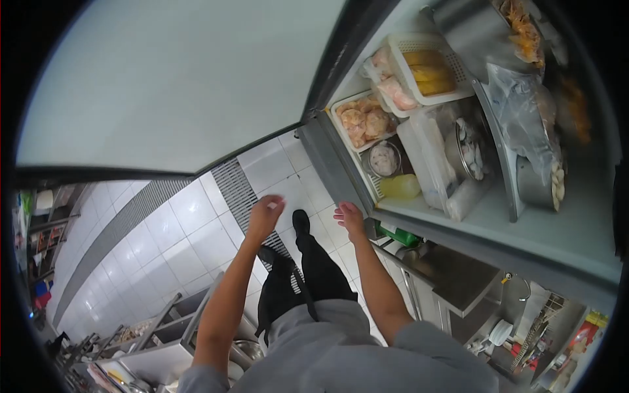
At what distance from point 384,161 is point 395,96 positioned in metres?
0.347

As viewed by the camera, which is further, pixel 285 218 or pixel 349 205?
pixel 285 218

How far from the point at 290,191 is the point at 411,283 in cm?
92.6

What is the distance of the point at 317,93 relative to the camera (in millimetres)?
462

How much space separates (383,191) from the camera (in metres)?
0.780

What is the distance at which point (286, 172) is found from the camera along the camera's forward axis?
4.102 ft

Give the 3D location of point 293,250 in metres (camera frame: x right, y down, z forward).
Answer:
(-0.179, 0.259, 1.276)

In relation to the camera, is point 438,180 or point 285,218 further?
point 285,218

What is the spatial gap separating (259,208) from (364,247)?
0.291 m

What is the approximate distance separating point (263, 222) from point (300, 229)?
0.820 m

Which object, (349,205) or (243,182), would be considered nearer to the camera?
(349,205)

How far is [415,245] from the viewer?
0.944 m

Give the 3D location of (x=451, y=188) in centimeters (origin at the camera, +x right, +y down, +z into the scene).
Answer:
(31.4, -5.1, 40.9)

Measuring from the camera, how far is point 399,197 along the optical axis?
68.1 centimetres

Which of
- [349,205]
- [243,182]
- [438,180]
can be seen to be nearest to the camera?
[438,180]

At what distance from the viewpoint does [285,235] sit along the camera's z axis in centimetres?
128.0

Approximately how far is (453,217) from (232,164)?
1.235 meters

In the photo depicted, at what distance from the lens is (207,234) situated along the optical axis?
1.195 m

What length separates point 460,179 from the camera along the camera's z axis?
0.412 metres

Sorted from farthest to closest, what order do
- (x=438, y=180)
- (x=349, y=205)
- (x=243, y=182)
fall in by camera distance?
1. (x=243, y=182)
2. (x=349, y=205)
3. (x=438, y=180)

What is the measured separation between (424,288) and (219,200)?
134.2 centimetres

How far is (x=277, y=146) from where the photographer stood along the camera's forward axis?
122.7 centimetres

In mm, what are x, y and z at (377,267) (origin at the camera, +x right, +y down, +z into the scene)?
(143, 146, 486)
